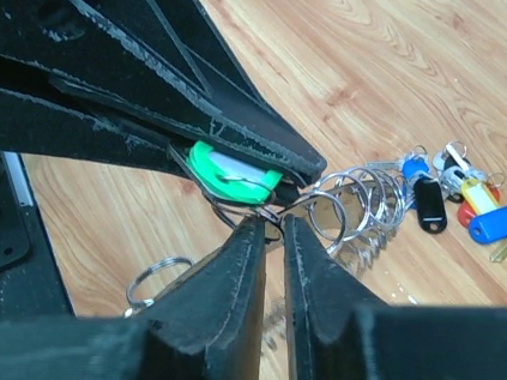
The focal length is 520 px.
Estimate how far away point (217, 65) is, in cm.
15.5
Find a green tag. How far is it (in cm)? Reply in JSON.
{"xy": [241, 182], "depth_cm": 13.4}
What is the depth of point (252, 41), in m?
0.55
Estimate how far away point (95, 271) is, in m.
0.38
